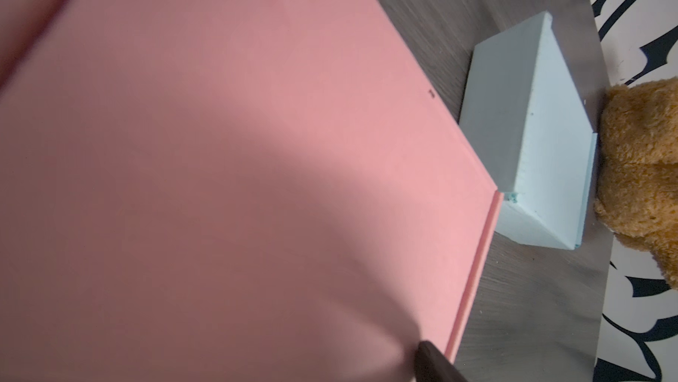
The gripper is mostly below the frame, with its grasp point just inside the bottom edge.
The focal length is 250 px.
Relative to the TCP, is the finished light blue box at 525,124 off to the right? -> Yes.
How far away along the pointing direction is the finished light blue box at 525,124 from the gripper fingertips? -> 3.2 inches.
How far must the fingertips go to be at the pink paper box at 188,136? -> 3.3 inches.
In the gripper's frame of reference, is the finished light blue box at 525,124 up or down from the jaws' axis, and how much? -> 2.6 inches up.
